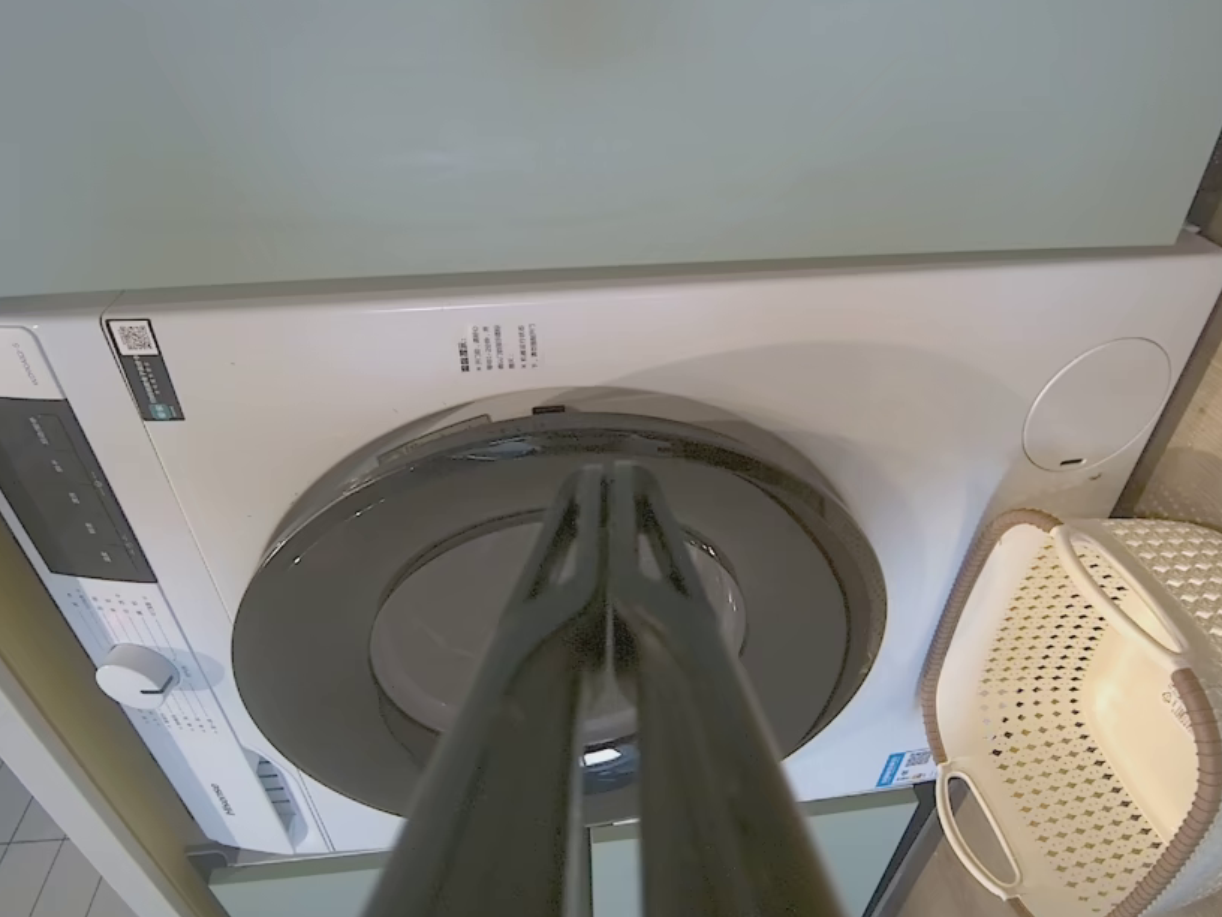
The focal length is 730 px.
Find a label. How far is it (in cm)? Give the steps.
Pixel: (494, 345)
Edges: (457, 347), (539, 347)
Apparent size = 539 - 457 = 82 px
True size ~ 4.7 cm
Distance from the camera = focal length * true size / apparent size = 730 * 4.7 / 82 = 41.8 cm
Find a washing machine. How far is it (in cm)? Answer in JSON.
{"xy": [276, 457], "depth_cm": 43.7}
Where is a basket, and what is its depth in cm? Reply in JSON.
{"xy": [1147, 697], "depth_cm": 57.4}
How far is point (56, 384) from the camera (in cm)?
39.0
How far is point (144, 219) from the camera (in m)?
0.35
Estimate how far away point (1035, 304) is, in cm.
45.5
